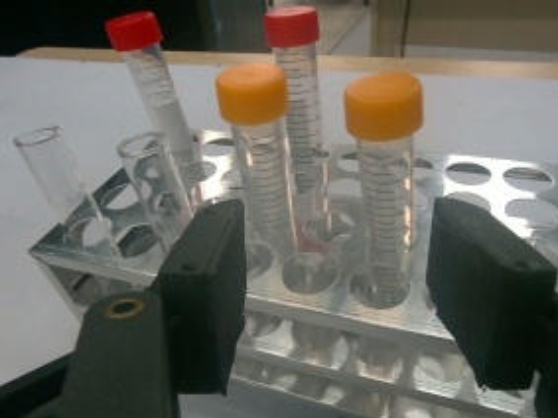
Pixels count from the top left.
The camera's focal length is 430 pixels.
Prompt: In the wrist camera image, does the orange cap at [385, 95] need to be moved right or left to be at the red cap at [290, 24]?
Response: Left

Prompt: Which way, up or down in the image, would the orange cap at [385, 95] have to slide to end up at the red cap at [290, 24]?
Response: Up

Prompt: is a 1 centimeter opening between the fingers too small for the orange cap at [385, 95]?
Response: Yes

